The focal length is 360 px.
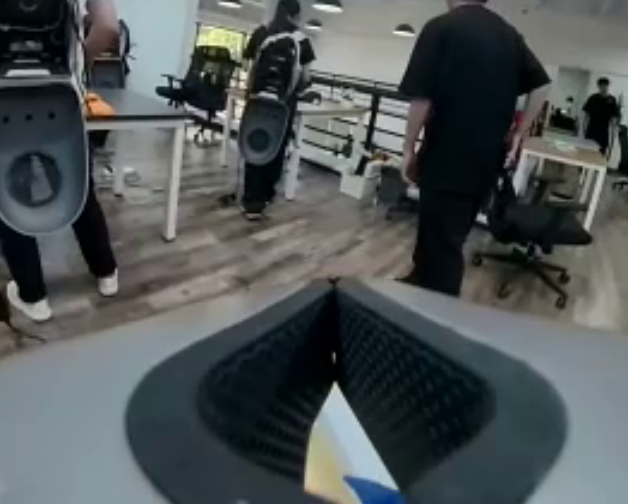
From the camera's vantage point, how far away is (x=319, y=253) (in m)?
2.343

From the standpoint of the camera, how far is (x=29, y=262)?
4.239 ft

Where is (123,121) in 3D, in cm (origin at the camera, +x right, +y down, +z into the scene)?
(-90.7, -54.9, 152.4)

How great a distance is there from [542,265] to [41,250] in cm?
301.0

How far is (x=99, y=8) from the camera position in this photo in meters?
0.955

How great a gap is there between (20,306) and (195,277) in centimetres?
81.7

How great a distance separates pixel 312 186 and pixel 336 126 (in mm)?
952

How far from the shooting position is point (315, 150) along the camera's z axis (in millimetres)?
3976

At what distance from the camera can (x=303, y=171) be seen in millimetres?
3812

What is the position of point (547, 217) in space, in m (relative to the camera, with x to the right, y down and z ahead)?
(1.328, -0.114, 1.892)

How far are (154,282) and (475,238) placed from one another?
2.274m

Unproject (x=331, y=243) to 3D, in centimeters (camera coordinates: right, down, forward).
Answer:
(11.7, -5.3, 247.6)

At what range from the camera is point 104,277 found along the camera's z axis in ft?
5.316

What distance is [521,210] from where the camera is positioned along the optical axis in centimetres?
197.7

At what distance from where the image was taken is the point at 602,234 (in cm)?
321.6

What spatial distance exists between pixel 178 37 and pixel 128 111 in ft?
14.120

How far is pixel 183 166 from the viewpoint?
330.7cm
